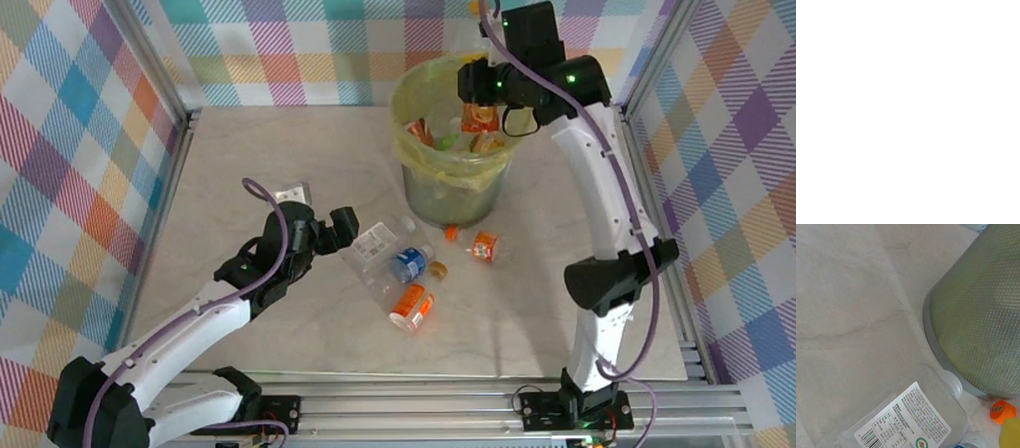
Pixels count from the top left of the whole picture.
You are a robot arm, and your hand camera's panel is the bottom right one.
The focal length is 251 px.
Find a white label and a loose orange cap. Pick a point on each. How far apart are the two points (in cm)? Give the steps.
White label: pixel (905, 436), depth ≈ 22.3 cm
Loose orange cap: pixel (1003, 410), depth ≈ 31.6 cm
Difference across the image ≈ 13.8 cm
Depth difference = 31.6 − 22.3 = 9.3 cm
Straight-line distance = √(difference across the image² + depth difference²) = √(13.8² + 9.3²) = 16.6 cm
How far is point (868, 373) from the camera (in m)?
0.29
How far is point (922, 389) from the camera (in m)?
0.25
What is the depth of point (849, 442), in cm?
20.3
